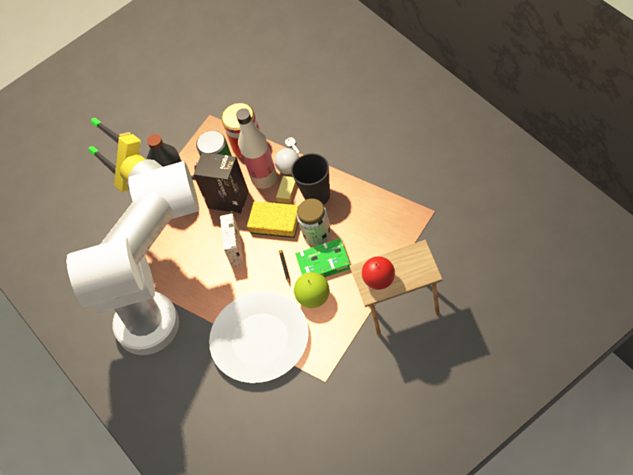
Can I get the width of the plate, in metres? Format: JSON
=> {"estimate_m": 0.20}
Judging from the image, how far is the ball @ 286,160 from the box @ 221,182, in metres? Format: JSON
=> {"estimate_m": 0.17}
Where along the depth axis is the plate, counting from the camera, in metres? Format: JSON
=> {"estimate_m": 2.22}
